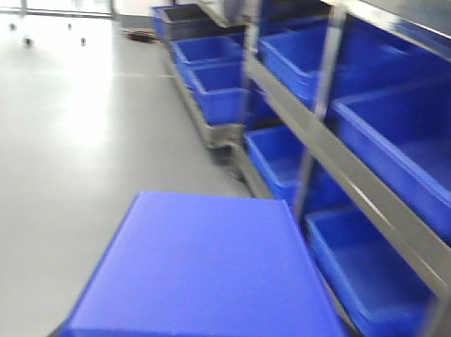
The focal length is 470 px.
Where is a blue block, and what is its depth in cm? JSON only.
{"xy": [207, 282], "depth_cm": 9.2}
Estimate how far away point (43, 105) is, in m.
2.766
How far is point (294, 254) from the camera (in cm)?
10.5
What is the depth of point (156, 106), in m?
2.901
